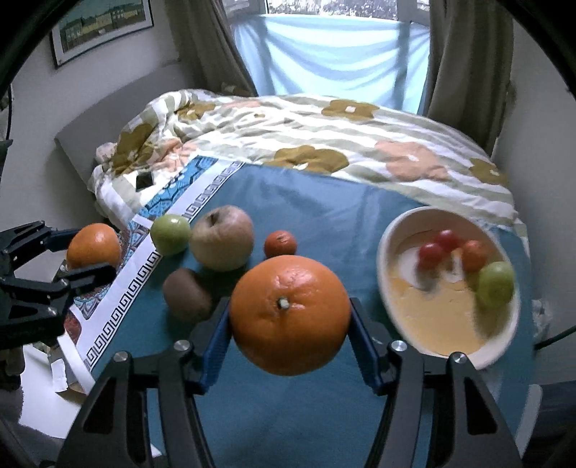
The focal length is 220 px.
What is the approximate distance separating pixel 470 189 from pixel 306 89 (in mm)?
1251

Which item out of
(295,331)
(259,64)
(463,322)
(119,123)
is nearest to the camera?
(295,331)

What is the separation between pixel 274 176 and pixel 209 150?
637 millimetres

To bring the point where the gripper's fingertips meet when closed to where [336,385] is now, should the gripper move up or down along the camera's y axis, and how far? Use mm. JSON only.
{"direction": "down", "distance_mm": 88}

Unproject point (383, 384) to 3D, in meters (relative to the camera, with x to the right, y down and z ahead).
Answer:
(0.033, 0.048, 0.060)

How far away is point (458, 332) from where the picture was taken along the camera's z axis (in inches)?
6.66

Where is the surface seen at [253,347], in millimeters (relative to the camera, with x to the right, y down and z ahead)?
(-15, 43, 85)

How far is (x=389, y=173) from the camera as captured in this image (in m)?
0.625

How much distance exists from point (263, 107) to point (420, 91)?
1014mm

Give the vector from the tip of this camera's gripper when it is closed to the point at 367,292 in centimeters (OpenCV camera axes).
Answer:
(8.2, 1.2, 8.8)

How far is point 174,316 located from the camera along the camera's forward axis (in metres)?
0.219

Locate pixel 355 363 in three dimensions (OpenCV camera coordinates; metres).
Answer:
(0.061, 0.108, 0.176)

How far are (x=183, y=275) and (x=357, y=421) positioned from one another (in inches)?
8.74

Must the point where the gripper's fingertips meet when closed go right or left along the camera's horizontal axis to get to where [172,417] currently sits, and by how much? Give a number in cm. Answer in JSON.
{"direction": "left", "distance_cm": 3.3}

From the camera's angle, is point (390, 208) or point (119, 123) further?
point (119, 123)

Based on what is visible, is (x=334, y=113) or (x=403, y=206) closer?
(x=403, y=206)

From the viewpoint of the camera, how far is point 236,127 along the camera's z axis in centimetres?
90.1

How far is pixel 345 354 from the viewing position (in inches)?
7.20

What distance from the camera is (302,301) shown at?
3.41 inches

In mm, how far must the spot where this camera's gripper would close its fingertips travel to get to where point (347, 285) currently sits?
114

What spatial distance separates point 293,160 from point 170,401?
74.0cm

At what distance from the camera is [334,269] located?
0.238 meters

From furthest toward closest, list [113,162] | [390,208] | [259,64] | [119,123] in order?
[259,64]
[119,123]
[113,162]
[390,208]

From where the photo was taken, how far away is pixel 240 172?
1.202 ft

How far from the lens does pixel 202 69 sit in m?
1.202

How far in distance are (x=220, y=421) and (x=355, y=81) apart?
1638mm

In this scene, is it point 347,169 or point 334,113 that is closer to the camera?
point 347,169
